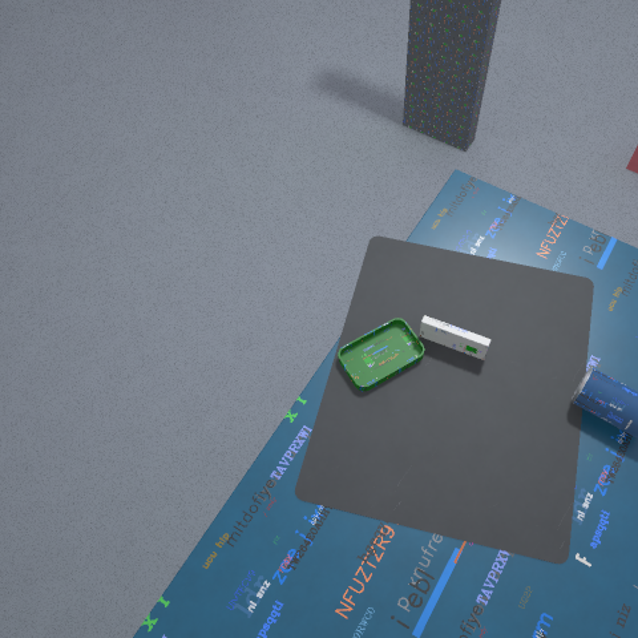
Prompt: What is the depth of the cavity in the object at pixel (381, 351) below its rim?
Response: 0.6 inches

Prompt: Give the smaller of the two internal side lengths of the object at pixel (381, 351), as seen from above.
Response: 3.1 inches

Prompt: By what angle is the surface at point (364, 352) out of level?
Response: 0 degrees

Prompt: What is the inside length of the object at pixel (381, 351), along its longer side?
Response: 5.1 inches

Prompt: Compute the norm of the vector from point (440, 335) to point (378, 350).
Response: 4.3 inches

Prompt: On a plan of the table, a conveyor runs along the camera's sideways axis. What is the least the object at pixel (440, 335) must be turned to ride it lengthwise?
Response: 25 degrees

